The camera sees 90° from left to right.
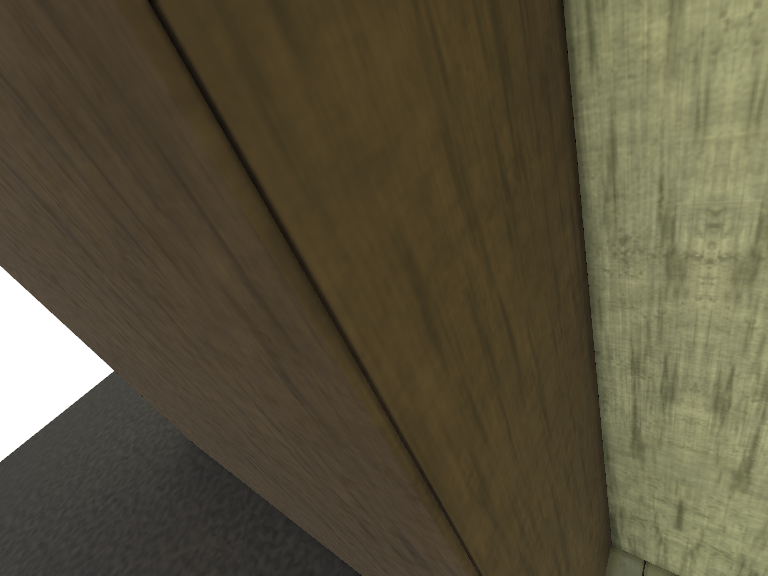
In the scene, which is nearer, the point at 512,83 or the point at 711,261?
the point at 512,83

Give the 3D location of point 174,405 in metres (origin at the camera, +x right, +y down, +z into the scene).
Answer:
(-0.773, 0.433, 1.424)

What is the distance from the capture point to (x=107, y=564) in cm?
222.7

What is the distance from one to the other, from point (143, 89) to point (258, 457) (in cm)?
95.4

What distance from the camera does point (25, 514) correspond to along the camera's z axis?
110.94 inches

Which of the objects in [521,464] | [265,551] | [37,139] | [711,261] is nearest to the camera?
[37,139]

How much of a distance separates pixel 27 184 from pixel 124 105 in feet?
1.234

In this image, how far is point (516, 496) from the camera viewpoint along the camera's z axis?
583 mm

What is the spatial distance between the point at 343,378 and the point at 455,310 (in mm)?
150

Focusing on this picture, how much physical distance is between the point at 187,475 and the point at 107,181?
2828 millimetres

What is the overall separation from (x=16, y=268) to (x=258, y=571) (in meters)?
1.701

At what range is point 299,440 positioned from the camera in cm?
53.3

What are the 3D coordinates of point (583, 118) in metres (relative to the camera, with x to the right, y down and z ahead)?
(0.316, -0.269, 0.612)

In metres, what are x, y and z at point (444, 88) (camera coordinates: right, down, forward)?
(0.053, -0.174, 0.337)

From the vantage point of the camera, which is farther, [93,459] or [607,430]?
[93,459]

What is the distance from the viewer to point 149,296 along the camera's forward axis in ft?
1.566

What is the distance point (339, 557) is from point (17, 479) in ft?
10.455

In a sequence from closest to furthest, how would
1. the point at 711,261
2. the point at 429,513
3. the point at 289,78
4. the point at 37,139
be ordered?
the point at 289,78 → the point at 37,139 → the point at 429,513 → the point at 711,261

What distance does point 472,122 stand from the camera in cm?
38.0

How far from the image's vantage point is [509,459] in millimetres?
546

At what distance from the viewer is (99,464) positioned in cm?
296.8

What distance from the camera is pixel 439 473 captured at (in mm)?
394

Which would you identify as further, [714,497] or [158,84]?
[714,497]
